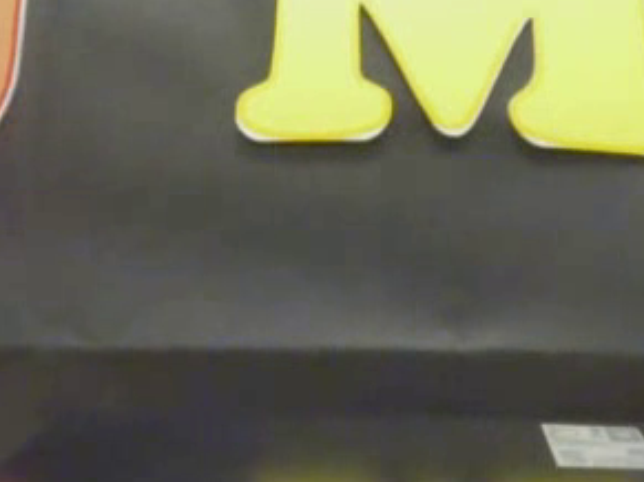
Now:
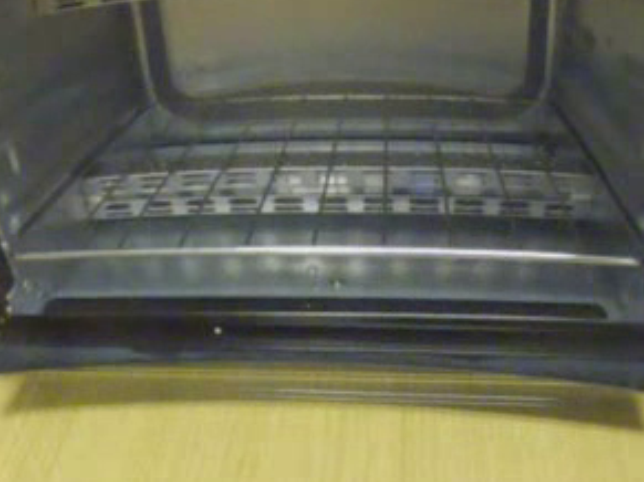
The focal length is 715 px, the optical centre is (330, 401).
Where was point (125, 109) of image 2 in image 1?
out of view
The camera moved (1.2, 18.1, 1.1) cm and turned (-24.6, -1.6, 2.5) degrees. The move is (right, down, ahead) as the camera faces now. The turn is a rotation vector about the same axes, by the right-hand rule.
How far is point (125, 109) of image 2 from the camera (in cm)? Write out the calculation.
In image 1: out of view, so can't triangulate
Estimated depth ≈ 35.0 cm
